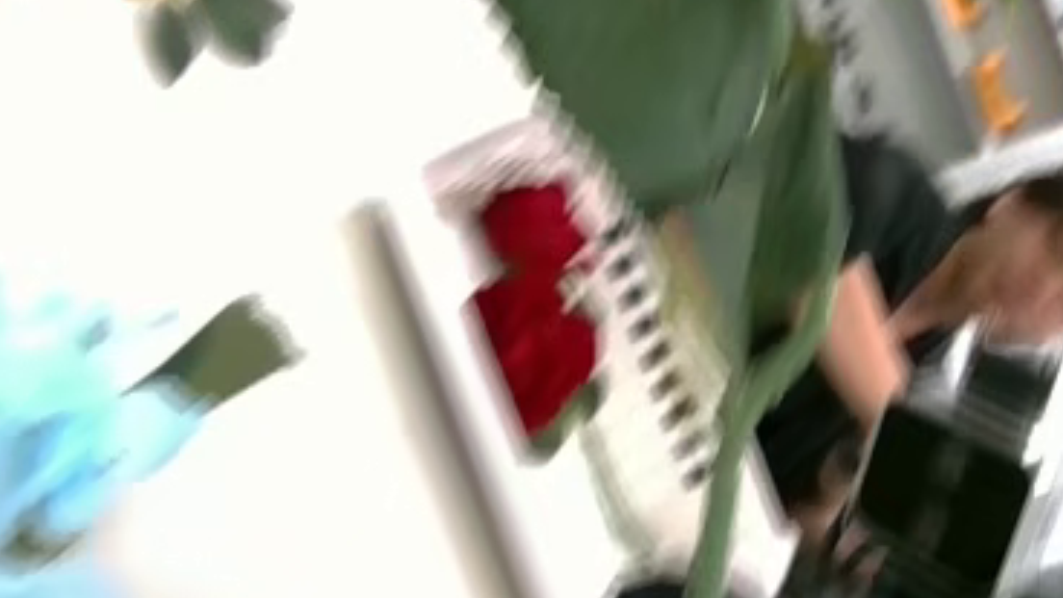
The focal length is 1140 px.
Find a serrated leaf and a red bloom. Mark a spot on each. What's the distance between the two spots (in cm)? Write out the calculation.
Serrated leaf: pixel (238, 7), depth ≈ 59.6 cm
Red bloom: pixel (544, 359), depth ≈ 67.3 cm
Gap across the image ≈ 24.2 cm
Depth gap = 67.3 - 59.6 = 7.7 cm
Distance = √(gap across the image² + depth gap²) = √(24.2² + 7.7²) = 25.4 cm
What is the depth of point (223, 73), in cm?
57.4
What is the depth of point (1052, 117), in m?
4.977
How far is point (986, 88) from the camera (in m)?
5.003
